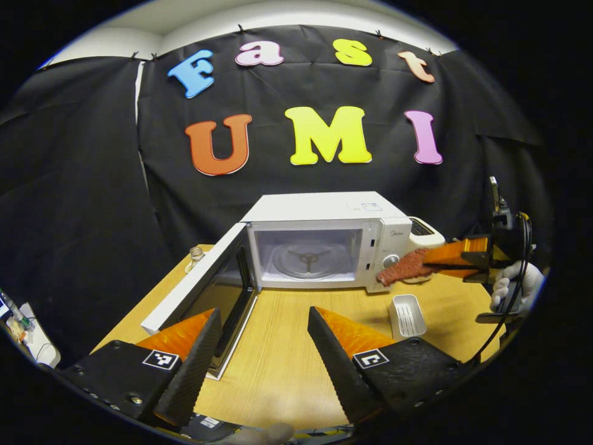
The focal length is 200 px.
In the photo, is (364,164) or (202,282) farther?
(364,164)

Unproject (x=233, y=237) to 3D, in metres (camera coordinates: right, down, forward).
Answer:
(-0.124, 0.034, 0.373)

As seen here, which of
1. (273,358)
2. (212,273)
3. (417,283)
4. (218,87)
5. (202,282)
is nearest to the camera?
(202,282)

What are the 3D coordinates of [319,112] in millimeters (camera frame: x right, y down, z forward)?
(113, -515, 704)

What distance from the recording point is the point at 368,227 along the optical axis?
1.432 ft

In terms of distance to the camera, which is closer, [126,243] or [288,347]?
[288,347]

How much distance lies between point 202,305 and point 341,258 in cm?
45.9

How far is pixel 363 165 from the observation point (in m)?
0.774

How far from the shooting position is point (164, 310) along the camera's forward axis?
0.556 feet

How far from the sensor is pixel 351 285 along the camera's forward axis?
51.0 centimetres

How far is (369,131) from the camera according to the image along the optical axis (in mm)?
723

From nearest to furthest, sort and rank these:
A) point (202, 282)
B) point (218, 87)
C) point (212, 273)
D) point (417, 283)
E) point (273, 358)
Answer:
1. point (202, 282)
2. point (212, 273)
3. point (273, 358)
4. point (417, 283)
5. point (218, 87)

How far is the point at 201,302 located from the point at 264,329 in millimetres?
229

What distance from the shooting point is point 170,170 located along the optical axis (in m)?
0.737

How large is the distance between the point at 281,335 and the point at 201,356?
0.368m

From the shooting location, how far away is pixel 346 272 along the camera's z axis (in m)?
0.536

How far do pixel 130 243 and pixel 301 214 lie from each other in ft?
2.638

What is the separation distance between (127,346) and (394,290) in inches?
23.75

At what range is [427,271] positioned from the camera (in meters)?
0.253

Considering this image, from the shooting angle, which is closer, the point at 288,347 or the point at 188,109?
the point at 288,347

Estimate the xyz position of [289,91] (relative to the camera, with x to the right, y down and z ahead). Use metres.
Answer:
(-0.006, -0.631, 0.665)

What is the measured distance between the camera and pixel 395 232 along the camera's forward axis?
403 mm

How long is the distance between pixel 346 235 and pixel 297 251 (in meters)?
0.178
